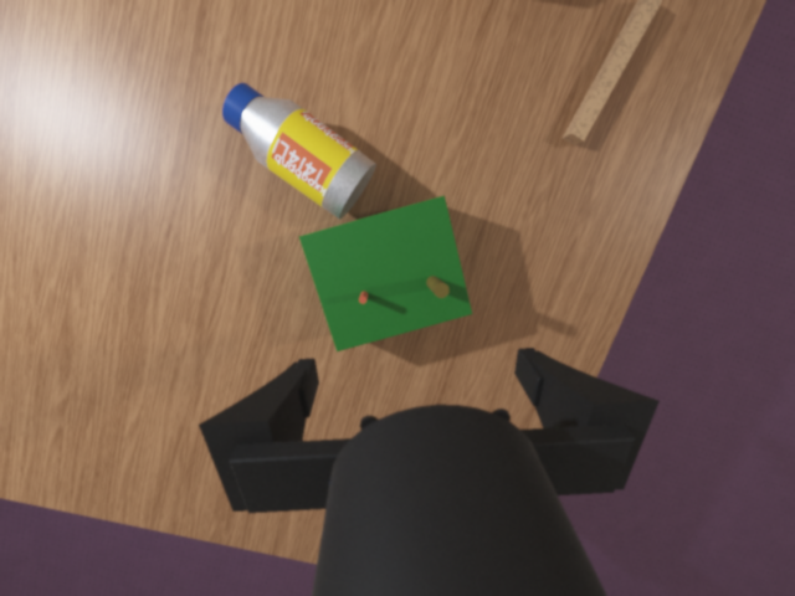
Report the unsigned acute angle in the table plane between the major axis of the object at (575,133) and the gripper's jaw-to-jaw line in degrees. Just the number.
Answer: 61
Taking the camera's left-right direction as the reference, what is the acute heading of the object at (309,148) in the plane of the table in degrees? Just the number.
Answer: 35
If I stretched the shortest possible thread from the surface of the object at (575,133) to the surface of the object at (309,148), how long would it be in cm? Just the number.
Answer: 15.3
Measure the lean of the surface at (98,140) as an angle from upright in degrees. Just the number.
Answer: 90
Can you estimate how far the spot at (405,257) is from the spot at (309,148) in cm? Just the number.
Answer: 9.4
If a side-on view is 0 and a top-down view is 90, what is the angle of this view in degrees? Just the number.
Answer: 79
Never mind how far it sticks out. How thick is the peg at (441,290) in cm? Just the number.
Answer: 0.9
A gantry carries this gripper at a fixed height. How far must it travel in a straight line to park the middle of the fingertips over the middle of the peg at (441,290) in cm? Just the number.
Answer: 3.1
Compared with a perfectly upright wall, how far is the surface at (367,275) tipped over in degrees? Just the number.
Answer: 90
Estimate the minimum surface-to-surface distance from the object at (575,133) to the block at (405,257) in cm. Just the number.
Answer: 11.5
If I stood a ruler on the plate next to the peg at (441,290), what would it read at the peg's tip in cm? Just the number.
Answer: 3.5
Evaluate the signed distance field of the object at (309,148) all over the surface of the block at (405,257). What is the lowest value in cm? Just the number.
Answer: 0.6
